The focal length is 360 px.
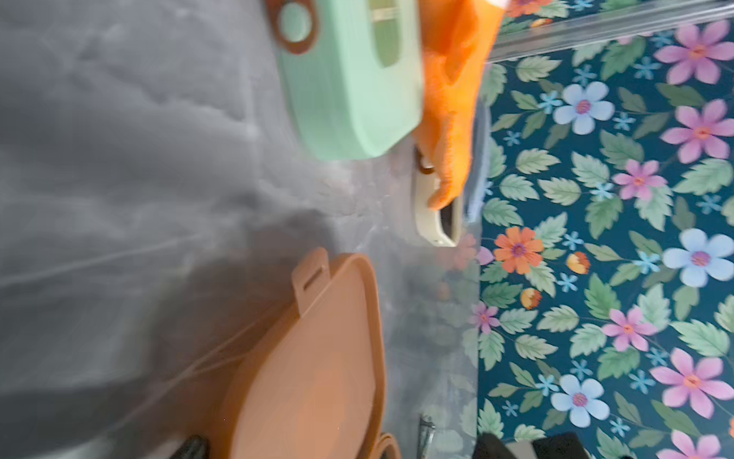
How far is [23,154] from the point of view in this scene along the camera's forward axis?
0.228 ft

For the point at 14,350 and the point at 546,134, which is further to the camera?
the point at 546,134

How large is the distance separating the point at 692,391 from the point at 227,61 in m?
0.811

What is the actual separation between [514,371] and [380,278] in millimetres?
612

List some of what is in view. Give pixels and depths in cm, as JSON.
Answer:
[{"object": "lid", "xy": [307, 402], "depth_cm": 12.5}]

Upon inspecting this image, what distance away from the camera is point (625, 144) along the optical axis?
2.182ft

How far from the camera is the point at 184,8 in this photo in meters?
0.104

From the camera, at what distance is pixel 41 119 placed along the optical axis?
0.072 m

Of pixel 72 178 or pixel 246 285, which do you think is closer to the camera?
pixel 72 178

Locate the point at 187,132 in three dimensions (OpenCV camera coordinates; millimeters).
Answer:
(-52, -26, 104)

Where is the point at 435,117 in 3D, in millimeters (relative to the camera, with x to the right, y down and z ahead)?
(41, -64, 228)

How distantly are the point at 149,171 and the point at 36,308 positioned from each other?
0.126 feet

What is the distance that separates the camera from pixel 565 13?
636 mm

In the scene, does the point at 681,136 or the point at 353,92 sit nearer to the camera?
the point at 353,92

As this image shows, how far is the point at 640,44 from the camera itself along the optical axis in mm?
662

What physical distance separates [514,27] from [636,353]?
1.888 feet

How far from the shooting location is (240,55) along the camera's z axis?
0.406 feet

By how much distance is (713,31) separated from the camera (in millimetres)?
621
